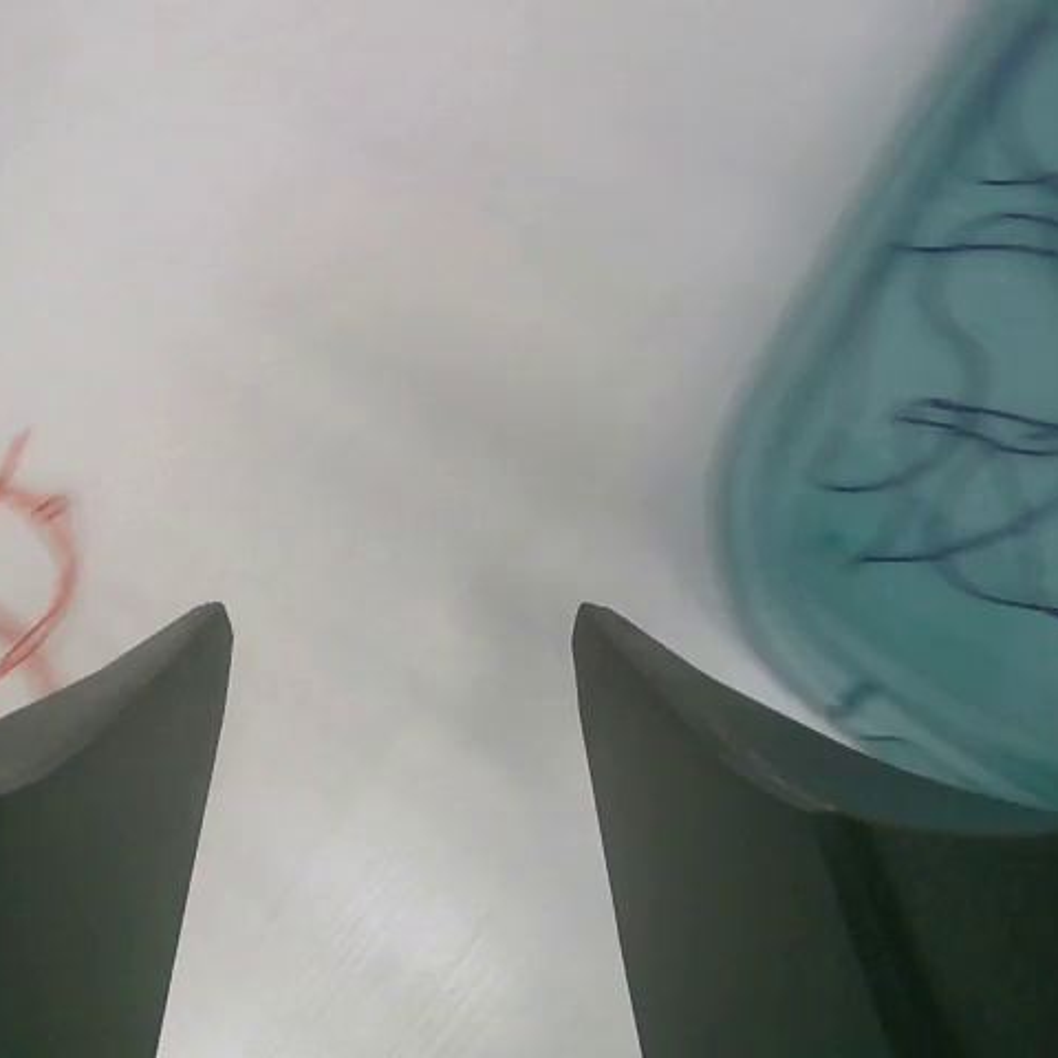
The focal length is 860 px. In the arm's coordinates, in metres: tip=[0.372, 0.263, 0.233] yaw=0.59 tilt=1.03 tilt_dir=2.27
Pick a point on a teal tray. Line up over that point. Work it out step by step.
Teal tray: pixel (913, 490)
Where the gripper would land: (496, 654)
Gap right in the picture ≈ 0.165 m
Gap up in the picture ≈ 0.064 m
Picture right, in the arm's axes = (cos(yaw), sin(yaw)) = (cos(0.59), sin(0.59)) = (0.831, 0.556)
Picture up, in the arm's axes = (-sin(yaw), cos(yaw)) = (-0.556, 0.831)
Move = gap right × picture right + gap up × picture up = 0.165 × (0.831, 0.556) + 0.064 × (-0.556, 0.831) = (0.102, 0.145) m
Goal = tip + move = (0.372, 0.263) + (0.102, 0.145) = (0.474, 0.408) m
Distance to move = √(0.102² + 0.145²) = 0.177 m
Lined up before the move (within 0.02 m)? 0.177 ≥ 0.02, so no
